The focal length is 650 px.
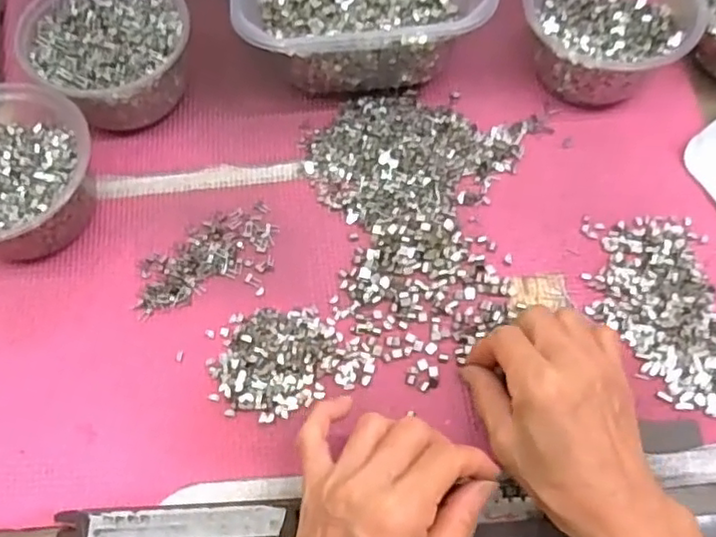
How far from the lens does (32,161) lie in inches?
17.35

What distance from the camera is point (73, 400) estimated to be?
386 mm

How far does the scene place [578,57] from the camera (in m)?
0.44

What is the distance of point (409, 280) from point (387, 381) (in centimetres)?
6.9

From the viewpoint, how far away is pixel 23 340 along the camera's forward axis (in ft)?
1.33

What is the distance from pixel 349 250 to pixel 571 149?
0.17 m

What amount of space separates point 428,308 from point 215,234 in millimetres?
151

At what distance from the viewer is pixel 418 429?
322 mm

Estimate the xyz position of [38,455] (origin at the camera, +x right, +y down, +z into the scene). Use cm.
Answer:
(-18.8, 11.1, 37.1)

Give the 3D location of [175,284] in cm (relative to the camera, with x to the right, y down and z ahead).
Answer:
(-11.9, 1.2, 41.9)

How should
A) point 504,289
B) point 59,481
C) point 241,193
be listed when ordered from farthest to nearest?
1. point 241,193
2. point 504,289
3. point 59,481

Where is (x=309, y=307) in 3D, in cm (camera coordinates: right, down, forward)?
(-3.1, 2.6, 41.3)

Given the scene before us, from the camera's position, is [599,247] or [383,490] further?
[599,247]

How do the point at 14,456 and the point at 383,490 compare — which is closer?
the point at 383,490

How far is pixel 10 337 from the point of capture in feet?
1.34

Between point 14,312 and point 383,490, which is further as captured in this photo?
point 14,312

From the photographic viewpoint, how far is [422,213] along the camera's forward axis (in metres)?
0.44

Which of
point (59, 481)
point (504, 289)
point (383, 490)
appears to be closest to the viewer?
point (383, 490)

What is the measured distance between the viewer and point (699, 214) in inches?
17.24

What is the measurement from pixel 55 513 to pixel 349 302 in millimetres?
211

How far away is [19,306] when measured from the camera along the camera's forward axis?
420 mm

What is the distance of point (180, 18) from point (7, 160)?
0.15 meters

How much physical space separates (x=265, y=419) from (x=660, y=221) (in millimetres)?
287
